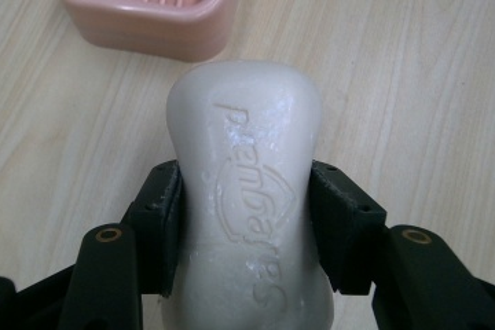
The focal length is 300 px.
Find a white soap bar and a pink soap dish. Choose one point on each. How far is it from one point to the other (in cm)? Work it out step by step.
White soap bar: at (244, 105), depth ≈ 7.9 cm
Pink soap dish: at (175, 29), depth ≈ 13.6 cm
Difference in the image plane ≈ 5.3 cm
Depth difference = 13.6 - 7.9 = 5.7 cm
Straight-line distance = √(difference in the image plane² + depth difference²) = √(5.3² + 5.7²) = 7.8 cm
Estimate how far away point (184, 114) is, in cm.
8.3
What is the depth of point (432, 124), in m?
0.155
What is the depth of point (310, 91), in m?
0.085
